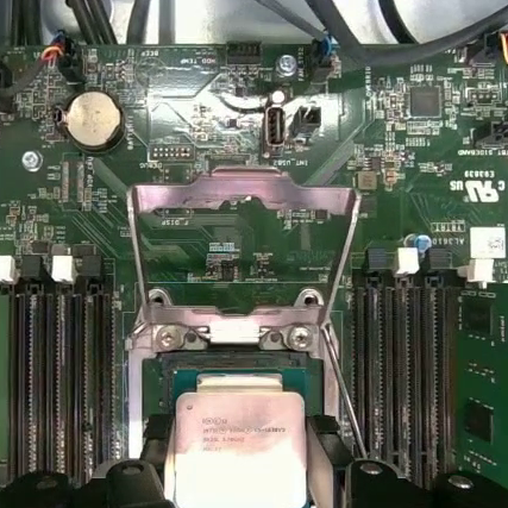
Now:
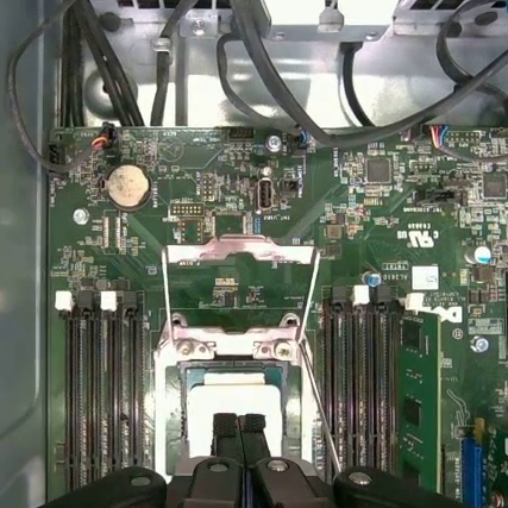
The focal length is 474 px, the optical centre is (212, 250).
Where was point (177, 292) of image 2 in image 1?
[159, 260]
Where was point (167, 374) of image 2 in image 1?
[144, 369]
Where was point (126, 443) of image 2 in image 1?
[90, 461]
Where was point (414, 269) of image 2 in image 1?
[473, 231]
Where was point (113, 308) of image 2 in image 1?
[70, 279]
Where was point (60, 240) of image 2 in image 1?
[4, 193]
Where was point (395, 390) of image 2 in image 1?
[451, 392]
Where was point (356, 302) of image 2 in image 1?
[400, 272]
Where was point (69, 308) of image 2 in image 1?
[10, 279]
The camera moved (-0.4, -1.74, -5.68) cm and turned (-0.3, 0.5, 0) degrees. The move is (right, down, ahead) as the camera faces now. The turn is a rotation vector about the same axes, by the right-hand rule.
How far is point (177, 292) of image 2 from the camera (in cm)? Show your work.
Same point in image 1: (159, 260)
Lens distortion: small
Without the rotation = (159, 260) rotated by (0.3, -0.5, 0) degrees = (155, 258)
Parallax in y = 258 − 292 = -34 px
Pixels from centre = 258 − 250 = 8 px
Depth = (focal length × move down − pixels from centre × move ahead) ÷ parallax = (474 × (-1.74) − 8 × (-5.68)) ÷ (-34) = (-824.76 − (-45.44)) ÷ (-34) = -779.32 ÷ (-34) = 22.9 cm
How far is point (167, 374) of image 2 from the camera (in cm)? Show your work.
Same point in image 1: (144, 369)
Lens distortion: small
Without the rotation = (144, 369) rotated by (0.3, -0.5, 0) degrees = (140, 367)
Parallax in x = 140 − 167 = -27 px
Pixels from centre = 140 − 212 = -72 px
Depth = (focal length × move right − pixels from centre × move ahead) ÷ parallax = (474 × (-0.4) − (-72) × (-5.68)) ÷ (-27) = (-189.6 − 408.96) ÷ (-27) = -598.56 ÷ (-27) = 22.2 cm
